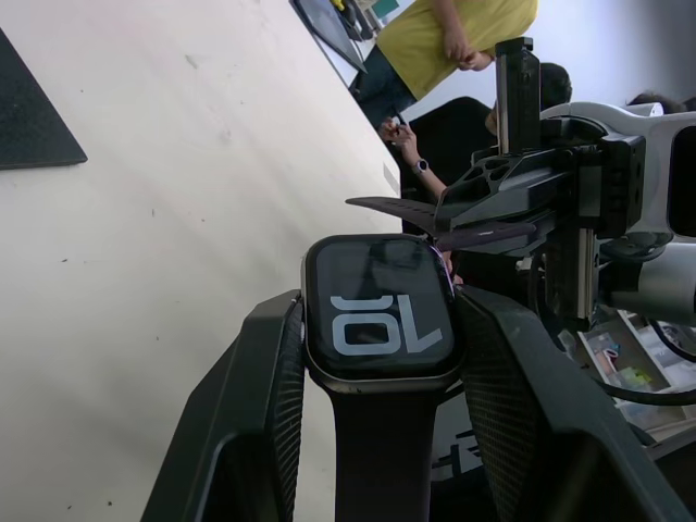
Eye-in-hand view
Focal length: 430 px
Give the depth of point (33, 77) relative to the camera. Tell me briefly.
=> Maybe 14.9 cm.
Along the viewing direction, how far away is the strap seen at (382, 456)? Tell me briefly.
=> 8.7 cm, roughly.
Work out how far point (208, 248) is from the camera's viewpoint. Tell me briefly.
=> Close to 19.1 cm.
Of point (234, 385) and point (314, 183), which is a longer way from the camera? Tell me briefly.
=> Point (314, 183) is the farther one.
